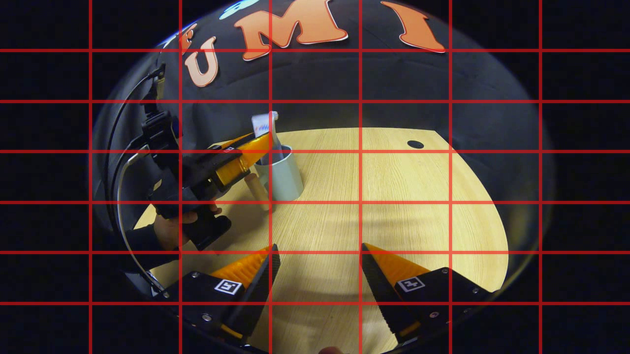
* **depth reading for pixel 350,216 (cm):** 26.4
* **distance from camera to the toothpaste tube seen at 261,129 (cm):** 22.6
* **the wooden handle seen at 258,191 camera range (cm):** 25.5
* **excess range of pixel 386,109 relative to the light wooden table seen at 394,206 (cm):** 19.8
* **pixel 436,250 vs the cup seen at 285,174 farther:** cup seen at 285,174
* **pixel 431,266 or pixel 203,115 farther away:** pixel 203,115
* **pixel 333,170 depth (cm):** 37.2
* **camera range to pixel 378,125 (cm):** 50.9
